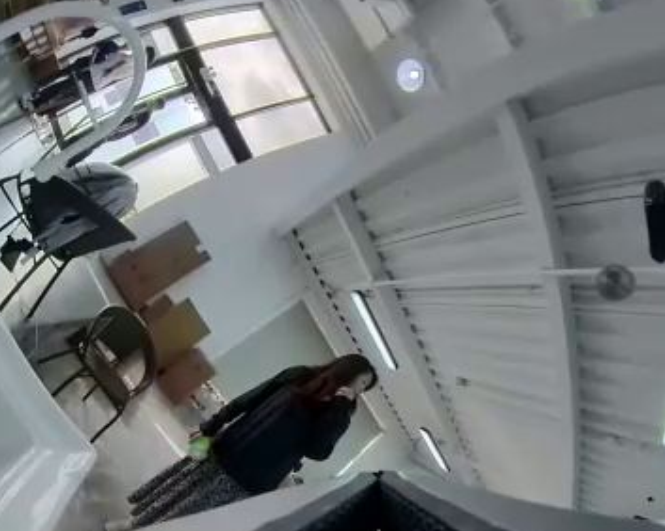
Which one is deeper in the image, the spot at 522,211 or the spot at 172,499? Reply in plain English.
Looks like the spot at 522,211.
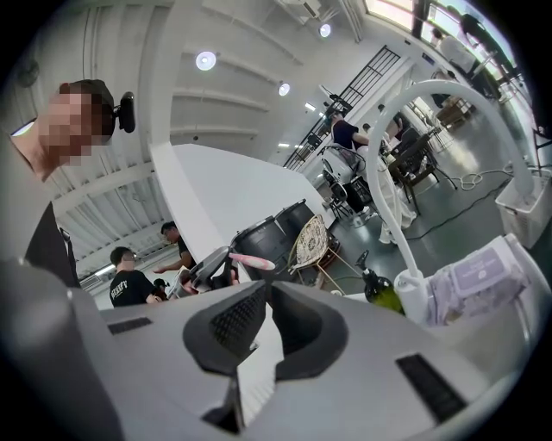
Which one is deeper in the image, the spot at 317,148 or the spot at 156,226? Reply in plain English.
Looks like the spot at 317,148.
